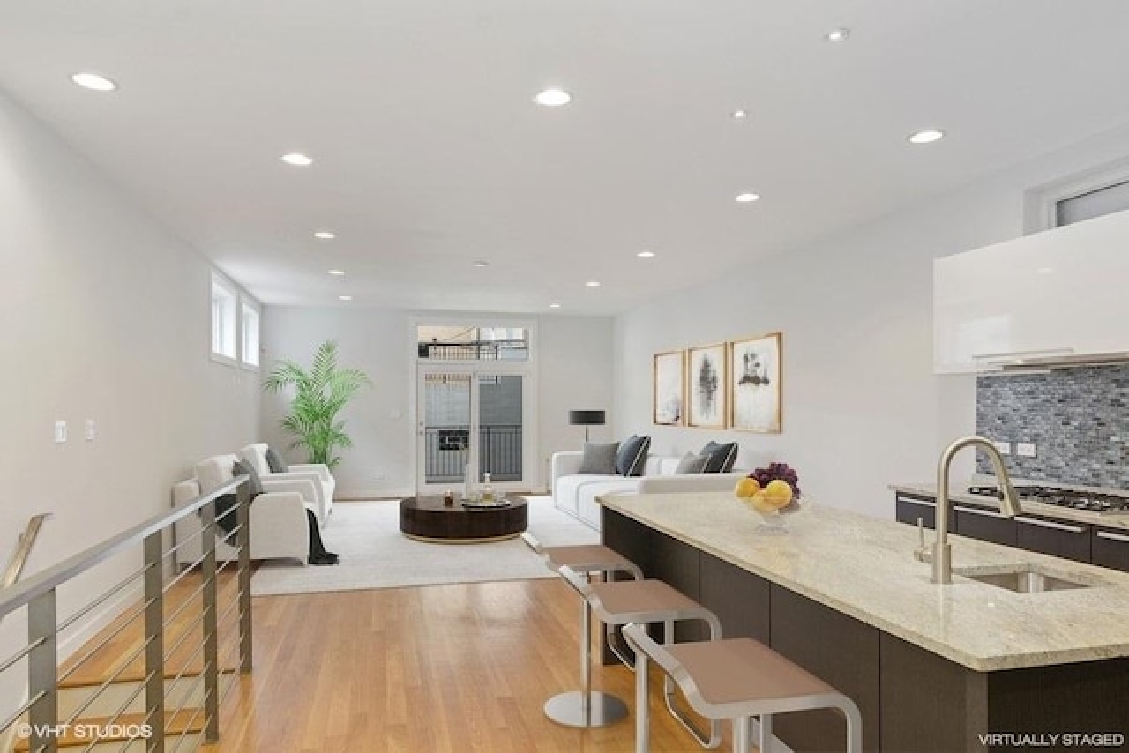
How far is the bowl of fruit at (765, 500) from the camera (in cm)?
261.5
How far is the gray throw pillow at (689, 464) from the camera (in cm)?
673.0
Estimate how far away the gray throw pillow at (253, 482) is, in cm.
602.3
